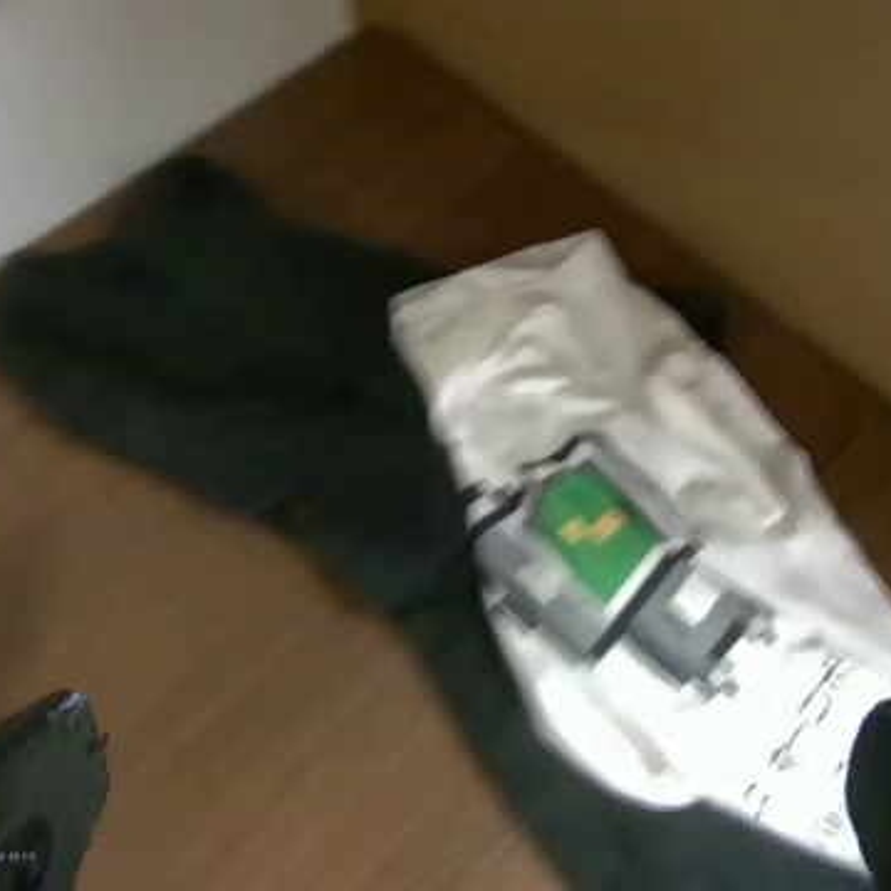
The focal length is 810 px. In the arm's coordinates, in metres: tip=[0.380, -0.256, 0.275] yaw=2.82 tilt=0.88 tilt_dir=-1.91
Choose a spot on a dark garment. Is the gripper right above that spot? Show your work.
Dark garment: pixel (189, 337)
Going straight down, the gripper lands at: (459, 802)
Error right in the picture: about -0.148 m
Error up in the picture: about 0.224 m
Picture right, in the arm's axes = (cos(yaw), sin(yaw)) = (cos(2.82), sin(2.82)) = (-0.949, 0.316)
Picture up, in the arm's axes = (-sin(yaw), cos(yaw)) = (-0.316, -0.949)
Move = error right * picture right + error up * picture up = -0.148 * (-0.949, 0.316) + 0.224 * (-0.316, -0.949) = (0.070, -0.259) m
Goal = tip + move = (0.380, -0.256) + (0.070, -0.259) = (0.450, -0.515) m
Length of the move = sqrt(0.070^2 + (-0.259)^2) = 0.268 m
Lined up (within 0.02 m)? 0.268 >= 0.02, so no
